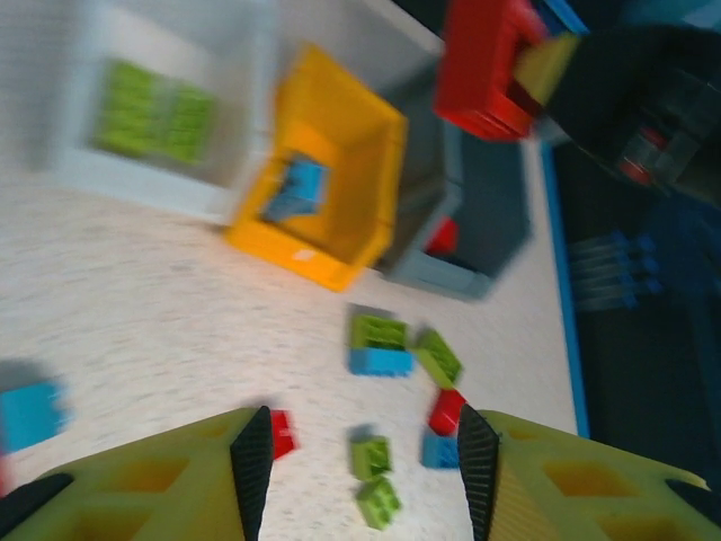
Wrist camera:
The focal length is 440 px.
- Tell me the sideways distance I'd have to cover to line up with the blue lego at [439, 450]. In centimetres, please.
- Roughly 7.7 cm right for the blue lego at [439, 450].
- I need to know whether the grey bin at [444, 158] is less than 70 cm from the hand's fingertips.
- Yes
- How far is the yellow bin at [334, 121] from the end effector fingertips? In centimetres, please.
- My estimate: 38.8 cm.
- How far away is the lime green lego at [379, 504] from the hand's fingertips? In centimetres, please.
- Looks like 34.6 cm.
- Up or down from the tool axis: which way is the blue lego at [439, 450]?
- In the gripper's own frame, pointing straight at the blue lego at [439, 450] requires the gripper to move down.
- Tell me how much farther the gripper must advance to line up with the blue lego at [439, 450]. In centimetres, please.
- About 25.4 cm.
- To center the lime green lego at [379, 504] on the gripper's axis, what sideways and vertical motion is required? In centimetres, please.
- The in-plane displacement from the gripper axis to the lime green lego at [379, 504] amounts to 1.2 cm right and 29.2 cm down.
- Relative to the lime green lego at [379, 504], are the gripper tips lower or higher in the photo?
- In the photo, the gripper tips appear higher than the lime green lego at [379, 504].
